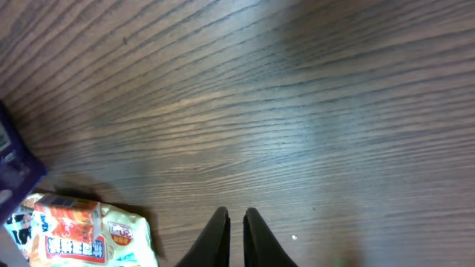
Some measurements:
From the viewpoint of someone looking back toward the camera, is the package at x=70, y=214 on their left or right?
[A] left
[B] right
[B]
Using the usual image convention with the origin at the top-left corner, which has a greater row index: the purple packet at x=22, y=169 or the package?
[A] the purple packet
[B] the package
[B]
